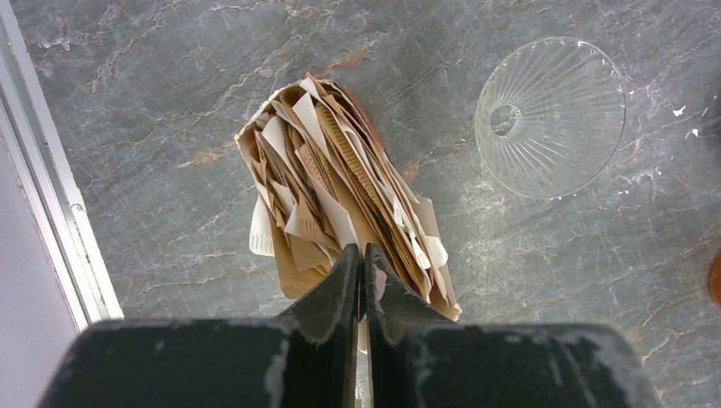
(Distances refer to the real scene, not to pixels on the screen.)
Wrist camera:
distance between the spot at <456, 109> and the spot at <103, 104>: 27.3 cm
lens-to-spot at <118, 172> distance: 29.1 cm
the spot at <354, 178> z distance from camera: 15.5 cm
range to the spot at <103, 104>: 27.8 cm
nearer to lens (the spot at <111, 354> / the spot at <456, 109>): the spot at <111, 354>
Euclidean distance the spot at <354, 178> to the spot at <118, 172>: 23.6 cm
